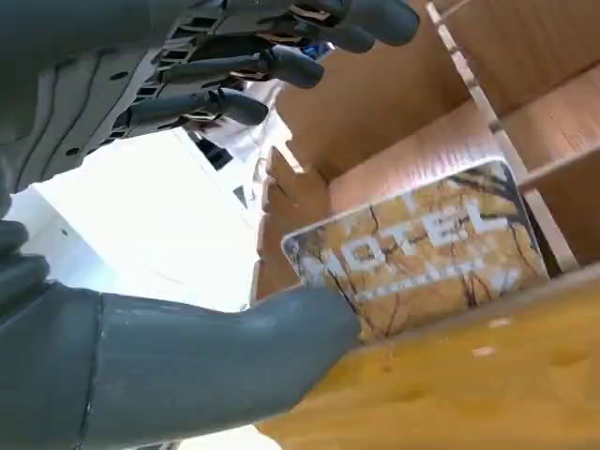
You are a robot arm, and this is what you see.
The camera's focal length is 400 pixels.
- camera-to-point at (x=304, y=432) distance (centimetres): 12.0
- the card at (x=421, y=248) depth (centimetres): 9.0
- farther from lens, the point at (x=375, y=313) or the point at (x=140, y=288): point at (x=140, y=288)
- z offset the point at (x=82, y=186) from the point at (x=535, y=64) (centimetres): 24.1
- the card at (x=421, y=248) to the point at (x=290, y=111) dist (centimetres): 18.0
- distance the point at (x=535, y=64) to the point at (x=375, y=313) (centimetres): 16.1
- viewer distance to the point at (x=290, y=111) (centimetres): 25.0
